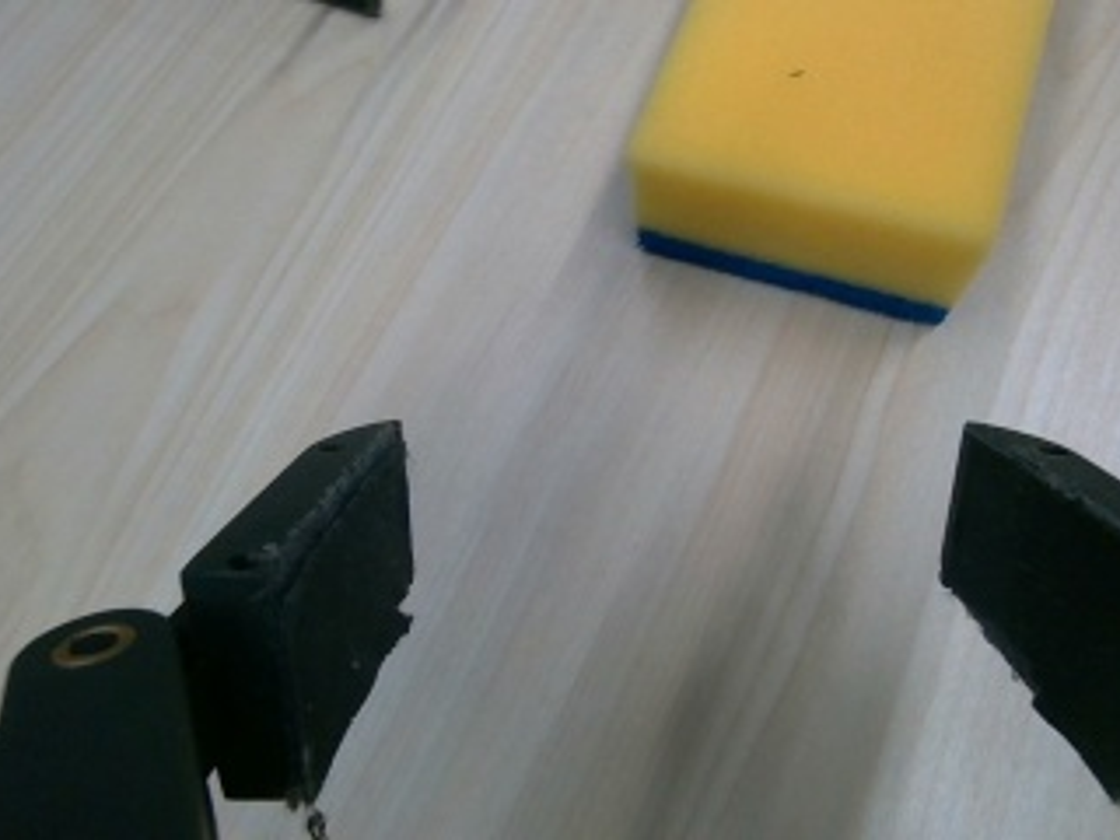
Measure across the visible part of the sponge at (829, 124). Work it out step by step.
Real span ~ 6.8 cm
Edges: (657, 83), (1014, 169)
Span in pixels = sqrt((1014 - 657)**2 + (169 - 83)**2) = 367 px
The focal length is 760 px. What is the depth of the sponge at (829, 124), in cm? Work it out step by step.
Distance = focal length * real span / span in pixels = 760 * 6.8 / 367 = 14.1 cm
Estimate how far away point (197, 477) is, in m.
0.168
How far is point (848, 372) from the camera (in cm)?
16.1
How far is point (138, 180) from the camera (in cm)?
19.9
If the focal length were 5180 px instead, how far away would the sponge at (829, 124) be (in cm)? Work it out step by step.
Distance = focal length * real span / span in pixels = 5180 * 6.8 / 367 = 96.0 cm
